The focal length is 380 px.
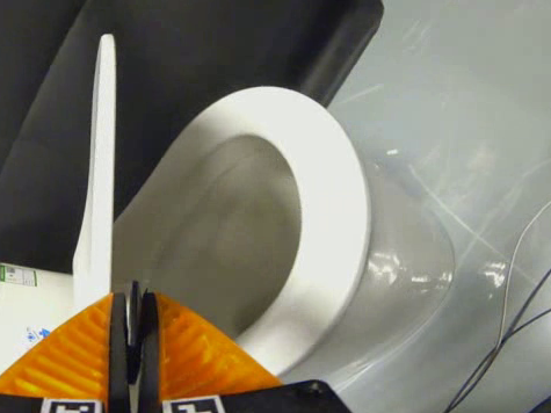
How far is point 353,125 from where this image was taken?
0.81 metres

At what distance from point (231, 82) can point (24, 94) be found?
41.9 cm

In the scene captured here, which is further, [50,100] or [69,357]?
[50,100]

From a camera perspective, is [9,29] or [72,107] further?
[72,107]

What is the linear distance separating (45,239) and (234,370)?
0.83 metres

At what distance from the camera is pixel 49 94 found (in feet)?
1.87

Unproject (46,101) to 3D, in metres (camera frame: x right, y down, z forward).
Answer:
(-0.410, -0.217, 0.575)

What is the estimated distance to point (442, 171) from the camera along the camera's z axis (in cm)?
64.2

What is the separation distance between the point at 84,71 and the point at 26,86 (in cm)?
11.5

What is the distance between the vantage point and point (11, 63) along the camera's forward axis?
496mm

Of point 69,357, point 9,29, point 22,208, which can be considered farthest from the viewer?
point 22,208

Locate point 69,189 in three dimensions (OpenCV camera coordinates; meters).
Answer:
(-0.426, -0.032, 0.709)

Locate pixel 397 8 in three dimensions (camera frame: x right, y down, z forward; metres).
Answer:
(0.363, -0.534, 0.825)

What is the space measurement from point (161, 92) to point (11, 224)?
47.7cm

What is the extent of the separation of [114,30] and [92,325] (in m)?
0.64

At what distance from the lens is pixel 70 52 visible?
0.54 metres

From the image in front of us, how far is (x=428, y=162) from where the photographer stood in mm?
666

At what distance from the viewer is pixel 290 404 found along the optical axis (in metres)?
0.08

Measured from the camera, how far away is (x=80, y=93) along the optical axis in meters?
0.60

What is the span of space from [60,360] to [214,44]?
720 mm

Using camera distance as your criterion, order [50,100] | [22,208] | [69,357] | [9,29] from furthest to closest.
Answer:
1. [22,208]
2. [50,100]
3. [9,29]
4. [69,357]

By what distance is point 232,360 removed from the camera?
0.11 m

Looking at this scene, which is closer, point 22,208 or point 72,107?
point 72,107
